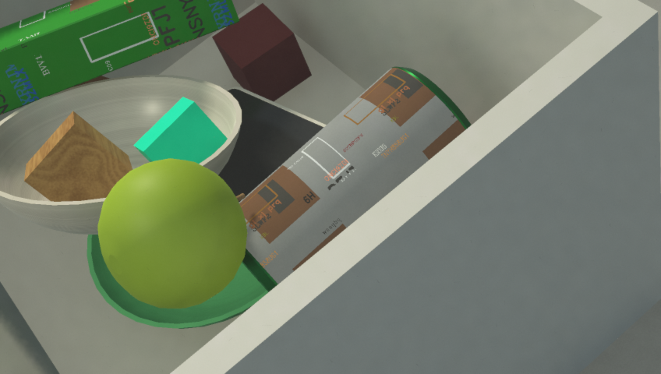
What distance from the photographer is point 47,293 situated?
25.63 inches

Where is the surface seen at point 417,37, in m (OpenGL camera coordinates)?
(0.047, 0.081, -0.535)

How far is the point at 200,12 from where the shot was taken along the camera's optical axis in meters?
0.57

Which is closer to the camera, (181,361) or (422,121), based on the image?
(422,121)

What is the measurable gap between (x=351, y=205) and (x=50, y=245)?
306 millimetres

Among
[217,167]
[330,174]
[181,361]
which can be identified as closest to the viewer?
[330,174]

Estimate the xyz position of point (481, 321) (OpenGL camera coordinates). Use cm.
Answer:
(6.4, -5.7, -41.9)

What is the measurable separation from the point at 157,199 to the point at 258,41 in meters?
0.29

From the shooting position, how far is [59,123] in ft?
1.87

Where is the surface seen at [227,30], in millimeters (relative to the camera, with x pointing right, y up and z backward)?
(-71, 109, -686)

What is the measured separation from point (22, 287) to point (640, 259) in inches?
15.73

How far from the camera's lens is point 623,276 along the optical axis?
0.49 m

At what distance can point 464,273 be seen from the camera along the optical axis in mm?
387

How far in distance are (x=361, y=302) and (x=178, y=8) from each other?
0.895 ft

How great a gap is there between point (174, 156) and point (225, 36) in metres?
0.19

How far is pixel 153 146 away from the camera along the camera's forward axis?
51.2 cm

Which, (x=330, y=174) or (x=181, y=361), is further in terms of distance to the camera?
(x=181, y=361)

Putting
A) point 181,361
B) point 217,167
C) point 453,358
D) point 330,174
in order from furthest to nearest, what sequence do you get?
point 181,361, point 217,167, point 330,174, point 453,358

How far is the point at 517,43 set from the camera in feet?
1.45

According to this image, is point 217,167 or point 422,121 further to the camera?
point 217,167

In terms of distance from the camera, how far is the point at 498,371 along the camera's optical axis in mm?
459

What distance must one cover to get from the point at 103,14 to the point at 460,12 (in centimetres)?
20.8

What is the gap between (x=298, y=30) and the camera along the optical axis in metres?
0.72
